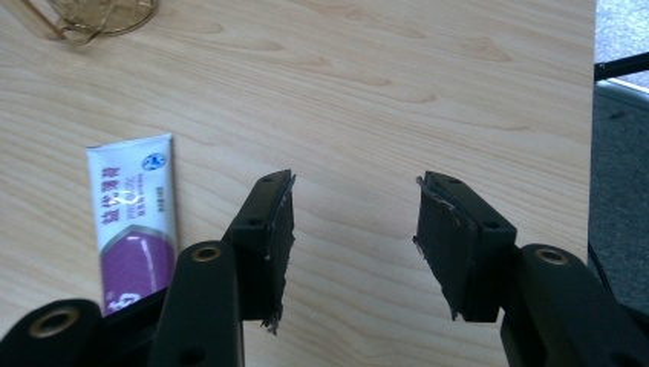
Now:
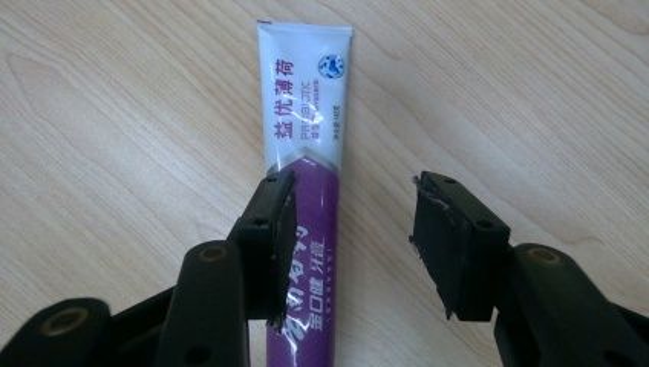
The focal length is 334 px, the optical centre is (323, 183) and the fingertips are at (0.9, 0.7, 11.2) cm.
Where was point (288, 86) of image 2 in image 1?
[114, 183]
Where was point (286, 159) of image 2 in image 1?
[114, 239]
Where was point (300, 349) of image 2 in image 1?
out of view
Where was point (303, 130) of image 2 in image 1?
[130, 212]
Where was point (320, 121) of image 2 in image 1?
[145, 201]
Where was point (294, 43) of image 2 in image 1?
[120, 154]
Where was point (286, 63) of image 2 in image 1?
[113, 168]
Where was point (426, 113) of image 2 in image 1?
[246, 175]
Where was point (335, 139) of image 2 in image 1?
[161, 212]
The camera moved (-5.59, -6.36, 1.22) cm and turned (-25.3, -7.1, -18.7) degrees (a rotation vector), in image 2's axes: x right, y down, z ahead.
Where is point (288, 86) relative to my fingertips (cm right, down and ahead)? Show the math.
Match in image 1: (114, 183)
Lens distortion: small
Corrected for the turn = (114, 183) rotated by (25.3, 7.1, 18.7) degrees = (179, -36)
Disparity in y = -36 - 86 = -122 px
Pixels from centre = -36 - 183 = -219 px
Depth = (focal length × move down - pixels from centre × move ahead) / disparity = (334 × (-6.36) - (-219) × 1.22) / (-122) = (-2124.24 - (-267.18)) / (-122) = -1857.06 / (-122) = 15.2 cm
Right of the camera = (x - centre x) × depth / focal length = (288 - 323) × 15.2 / 334 = -1.6 cm
Down from the camera = (y - centre y) × depth / focal length = (86 - 183) × 15.2 / 334 = -4.4 cm
Offset = (right, down, depth) - fingertips = (-1.6, -4.4, 15.2) - (0.9, 0.7, 11.2) = (-2.5, -5.1, 4.0) cm
Is that point where the fingertips would close? no
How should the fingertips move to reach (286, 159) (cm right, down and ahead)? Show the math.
Match in image 1: (114, 239)
Lens distortion: small
Corrected for the turn = (114, 239) rotated by (25.3, 7.1, 18.7) degrees = (173, 27)
Disparity in y = 27 - 159 = -132 px
Pixels from centre = 27 - 183 = -156 px
Depth = (focal length × move down - pixels from centre × move ahead) / disparity = (334 × (-6.36) - (-156) × 1.22) / (-132) = (-2124.24 - (-190.32)) / (-132) = -1933.92 / (-132) = 14.7 cm
Right of the camera = (x - centre x) × depth / focal length = (286 - 323) × 14.7 / 334 = -1.6 cm
Down from the camera = (y - centre y) × depth / focal length = (159 - 183) × 14.7 / 334 = -1.1 cm
Offset = (right, down, depth) - fingertips = (-1.6, -1.1, 14.7) - (0.9, 0.7, 11.2) = (-2.5, -1.8, 3.5) cm
Is that point where the fingertips would close? no
